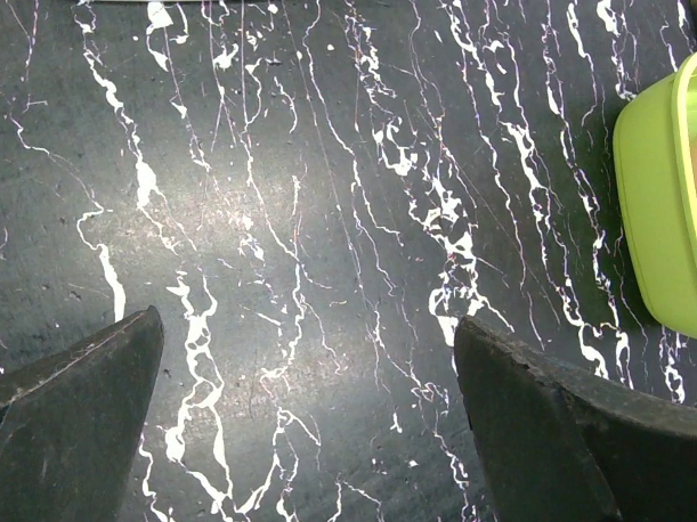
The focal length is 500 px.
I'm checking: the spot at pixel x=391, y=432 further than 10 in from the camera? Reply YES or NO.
YES.
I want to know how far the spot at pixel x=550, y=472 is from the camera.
About 3.6 in.
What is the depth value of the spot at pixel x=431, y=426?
About 15.1 in.
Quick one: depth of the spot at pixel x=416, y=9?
About 15.8 in.
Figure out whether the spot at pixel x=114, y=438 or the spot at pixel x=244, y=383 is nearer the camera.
The spot at pixel x=114, y=438.
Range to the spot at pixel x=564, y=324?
About 18.0 in.
